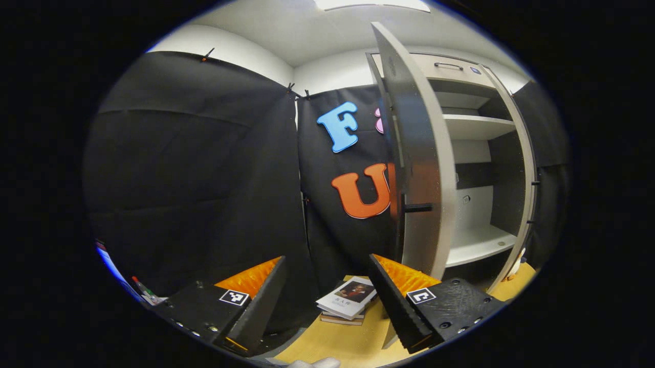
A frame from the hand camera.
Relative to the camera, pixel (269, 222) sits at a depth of 0.775 m.
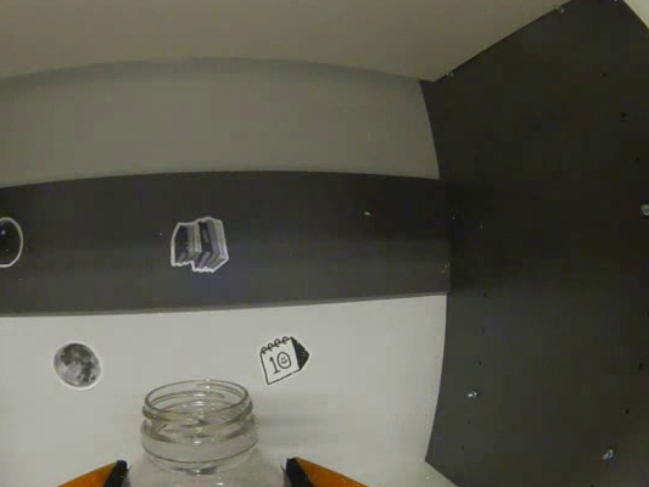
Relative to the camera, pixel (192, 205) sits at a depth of 0.258 m.
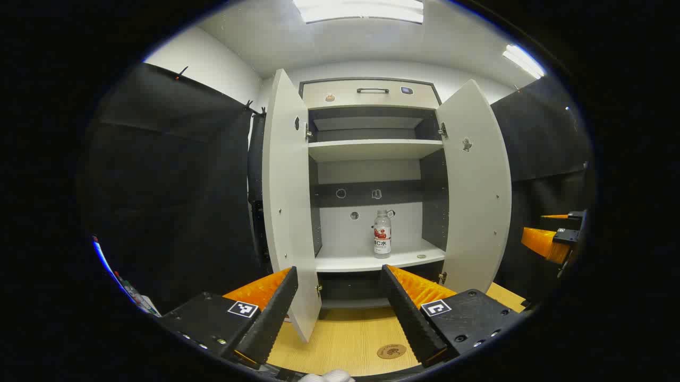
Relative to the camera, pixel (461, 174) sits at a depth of 0.397 m.
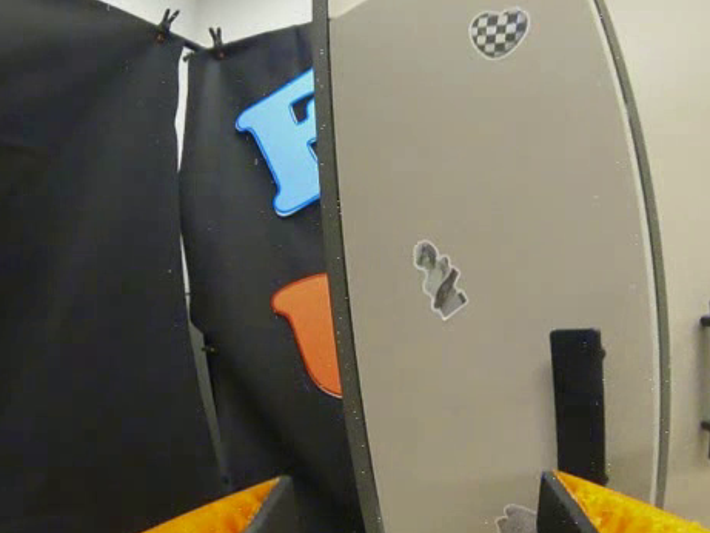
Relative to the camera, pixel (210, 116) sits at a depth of 1.099 m.
